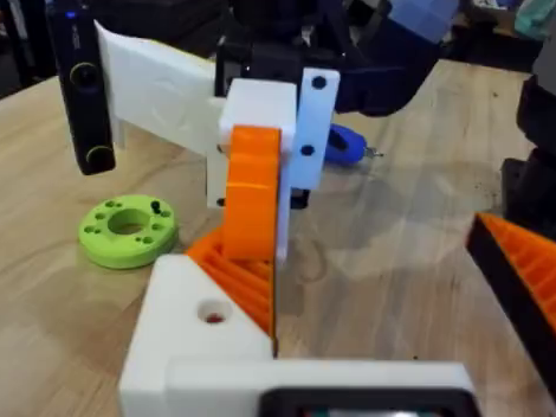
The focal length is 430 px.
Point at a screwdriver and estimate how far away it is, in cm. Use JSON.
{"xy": [348, 149], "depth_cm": 51.2}
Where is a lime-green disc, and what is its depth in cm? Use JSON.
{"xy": [127, 228], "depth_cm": 42.4}
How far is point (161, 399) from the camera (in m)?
0.13
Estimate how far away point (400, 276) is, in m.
0.39
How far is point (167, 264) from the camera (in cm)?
16.5
